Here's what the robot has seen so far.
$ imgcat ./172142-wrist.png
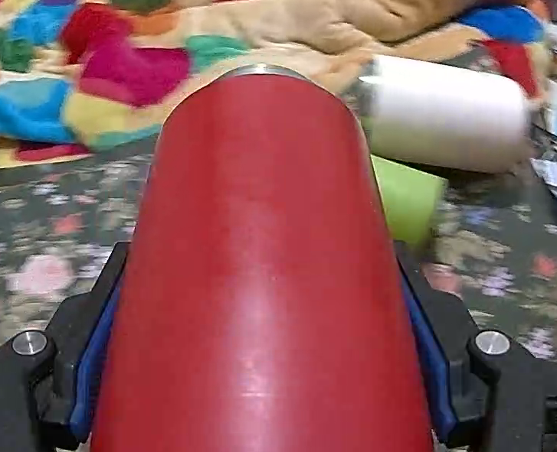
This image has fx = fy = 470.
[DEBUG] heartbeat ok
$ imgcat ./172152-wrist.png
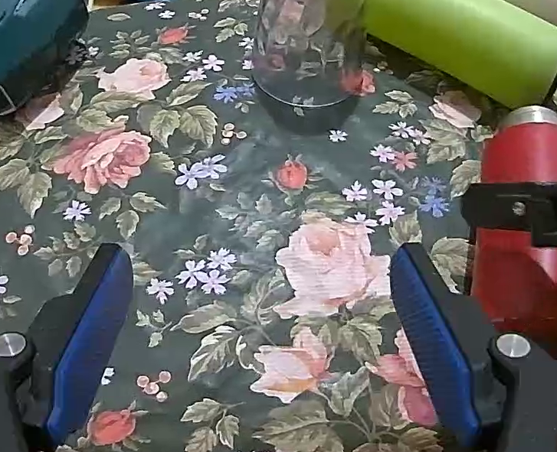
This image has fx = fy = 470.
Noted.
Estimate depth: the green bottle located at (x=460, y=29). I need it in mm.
260 mm

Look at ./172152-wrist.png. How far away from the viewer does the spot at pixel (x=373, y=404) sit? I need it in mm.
199 mm

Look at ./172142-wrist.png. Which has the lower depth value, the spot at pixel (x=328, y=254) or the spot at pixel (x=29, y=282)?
the spot at pixel (x=328, y=254)

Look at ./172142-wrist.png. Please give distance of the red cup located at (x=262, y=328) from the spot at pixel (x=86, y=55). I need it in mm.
605 mm

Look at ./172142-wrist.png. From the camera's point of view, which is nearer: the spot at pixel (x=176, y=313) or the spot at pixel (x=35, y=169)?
the spot at pixel (x=176, y=313)

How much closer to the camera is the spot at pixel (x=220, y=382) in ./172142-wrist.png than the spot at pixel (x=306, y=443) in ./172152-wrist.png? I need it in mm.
125 mm

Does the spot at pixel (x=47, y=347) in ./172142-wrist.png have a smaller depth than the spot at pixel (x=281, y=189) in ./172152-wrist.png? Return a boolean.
true

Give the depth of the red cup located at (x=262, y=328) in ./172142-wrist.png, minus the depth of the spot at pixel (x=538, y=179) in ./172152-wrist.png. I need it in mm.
-123 mm

